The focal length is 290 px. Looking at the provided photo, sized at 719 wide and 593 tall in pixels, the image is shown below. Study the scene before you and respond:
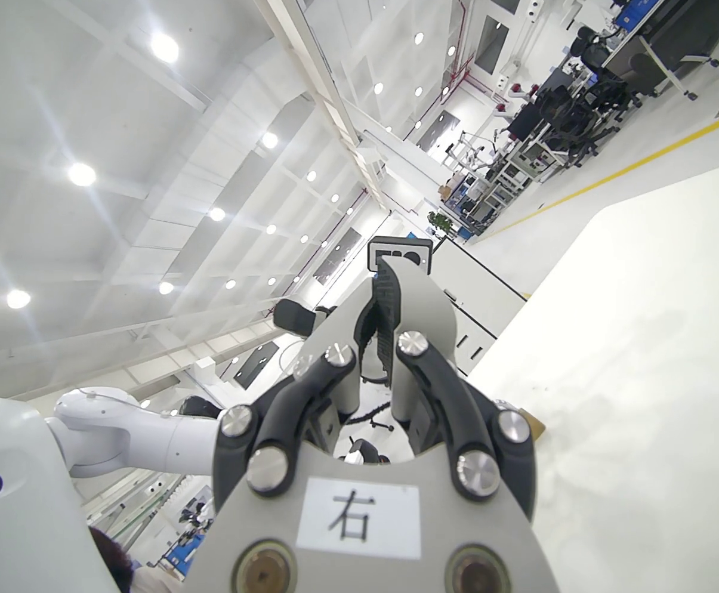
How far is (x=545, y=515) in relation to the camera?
9.57 inches

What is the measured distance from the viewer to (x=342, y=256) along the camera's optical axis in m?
6.50

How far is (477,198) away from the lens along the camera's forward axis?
5646 mm

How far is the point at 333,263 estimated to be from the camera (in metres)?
6.55

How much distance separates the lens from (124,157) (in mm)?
2739

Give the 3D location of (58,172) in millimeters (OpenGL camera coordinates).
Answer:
(-2808, 1145, -2379)

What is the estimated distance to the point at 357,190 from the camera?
645.8 centimetres

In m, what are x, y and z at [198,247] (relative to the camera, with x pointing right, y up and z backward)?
(-2.355, 0.726, -4.136)

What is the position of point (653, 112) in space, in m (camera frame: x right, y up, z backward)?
(2.938, 1.818, -2.450)

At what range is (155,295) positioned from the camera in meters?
4.14

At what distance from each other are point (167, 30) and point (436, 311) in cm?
367.7

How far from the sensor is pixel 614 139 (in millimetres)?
3062

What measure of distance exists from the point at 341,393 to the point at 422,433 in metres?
0.03

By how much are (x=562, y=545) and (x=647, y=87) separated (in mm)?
4482

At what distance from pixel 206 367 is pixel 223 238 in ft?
7.86

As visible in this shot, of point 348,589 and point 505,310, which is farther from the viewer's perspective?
point 505,310

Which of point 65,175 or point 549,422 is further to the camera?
point 65,175

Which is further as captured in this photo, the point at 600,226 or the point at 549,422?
the point at 600,226

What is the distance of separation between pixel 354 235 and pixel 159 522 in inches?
239.07

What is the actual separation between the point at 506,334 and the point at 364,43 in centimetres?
470.6

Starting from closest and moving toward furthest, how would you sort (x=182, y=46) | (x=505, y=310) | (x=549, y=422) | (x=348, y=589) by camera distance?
(x=348, y=589)
(x=549, y=422)
(x=505, y=310)
(x=182, y=46)

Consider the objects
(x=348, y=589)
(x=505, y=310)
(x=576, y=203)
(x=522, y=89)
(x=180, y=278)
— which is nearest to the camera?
(x=348, y=589)

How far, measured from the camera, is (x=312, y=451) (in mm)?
67
